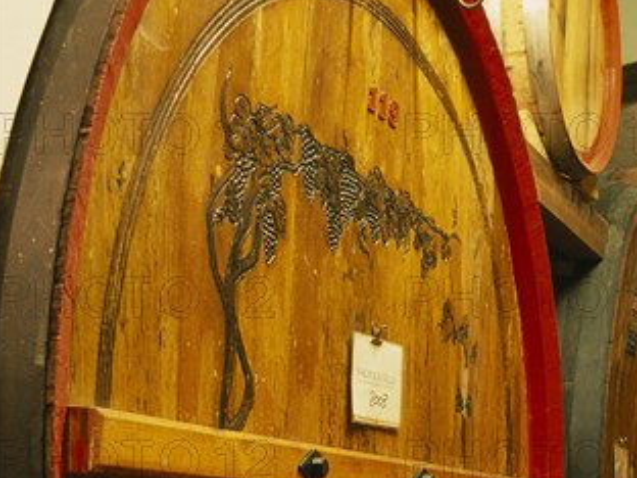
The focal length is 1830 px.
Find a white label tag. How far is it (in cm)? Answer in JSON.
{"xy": [376, 383], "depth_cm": 342.4}
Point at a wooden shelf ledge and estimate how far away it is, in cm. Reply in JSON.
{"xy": [280, 464], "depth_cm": 298.2}
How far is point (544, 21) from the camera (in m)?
4.43
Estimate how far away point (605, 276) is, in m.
5.11
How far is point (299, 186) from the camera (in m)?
3.19
